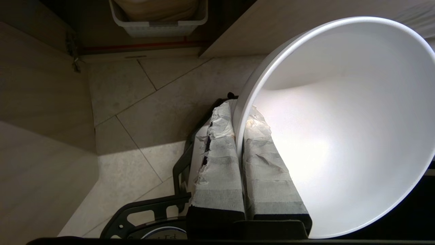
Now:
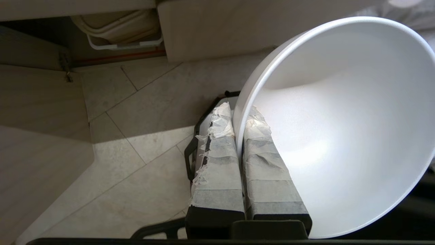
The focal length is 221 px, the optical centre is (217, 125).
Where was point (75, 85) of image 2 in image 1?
[83, 78]
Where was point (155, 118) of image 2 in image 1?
[176, 125]
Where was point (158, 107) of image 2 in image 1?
[180, 110]
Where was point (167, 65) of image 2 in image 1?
[194, 60]
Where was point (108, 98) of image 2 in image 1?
[119, 98]
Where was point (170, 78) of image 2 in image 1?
[196, 76]
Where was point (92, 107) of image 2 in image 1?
[99, 109]
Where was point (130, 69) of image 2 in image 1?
[149, 63]
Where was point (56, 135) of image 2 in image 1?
[60, 140]
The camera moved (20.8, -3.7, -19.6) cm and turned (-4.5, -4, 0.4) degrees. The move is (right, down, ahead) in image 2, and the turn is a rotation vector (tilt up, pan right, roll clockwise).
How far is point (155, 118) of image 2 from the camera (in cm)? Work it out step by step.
Same point in image 1: (176, 125)
Lens distortion: small
Without the rotation = (176, 125) rotated by (4.5, 4, -0.4) degrees = (192, 108)
Parallax in x = 192 - 155 = 37 px
Pixels from centre = 192 - 217 = -25 px
Depth = (focal length * move right - pixels from centre * move ahead) / parallax = (221 * 20.8 - (-25) * (-19.6)) / 37 = (4596.8 - 490) / 37 = 4106.8 / 37 = 111.0 cm
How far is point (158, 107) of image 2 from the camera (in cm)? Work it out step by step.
Same point in image 1: (180, 110)
Lens distortion: small
Without the rotation = (180, 110) rotated by (4.5, 4, -0.4) degrees = (195, 93)
Parallax in x = 195 - 158 = 37 px
Pixels from centre = 195 - 217 = -22 px
Depth = (focal length * move right - pixels from centre * move ahead) / parallax = (221 * 20.8 - (-22) * (-19.6)) / 37 = (4596.8 - 431.2) / 37 = 4165.6 / 37 = 112.6 cm
